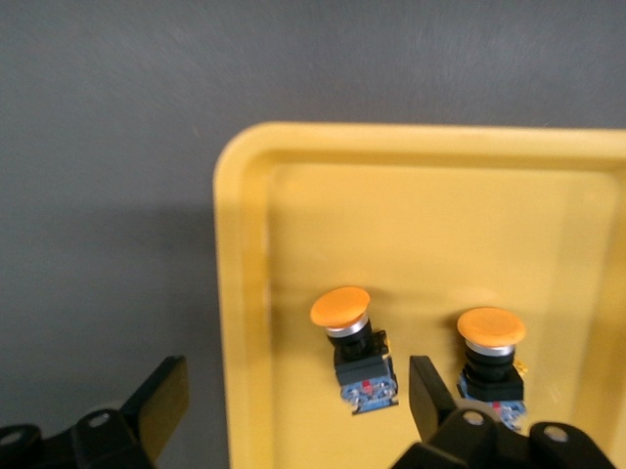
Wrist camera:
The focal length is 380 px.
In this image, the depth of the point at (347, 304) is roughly 23.6 cm.
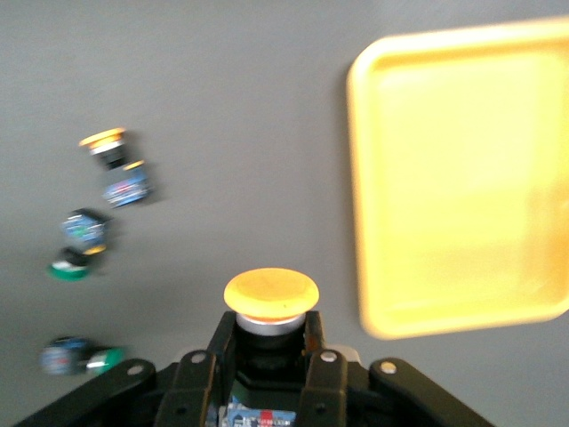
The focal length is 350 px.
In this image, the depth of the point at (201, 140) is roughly 38.1 cm.
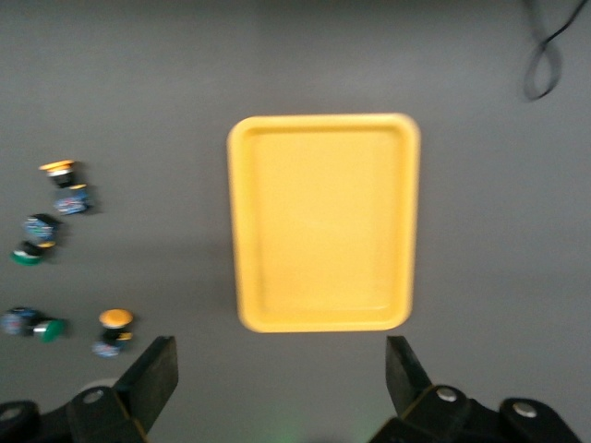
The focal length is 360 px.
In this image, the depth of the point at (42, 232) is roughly 54.2 cm.
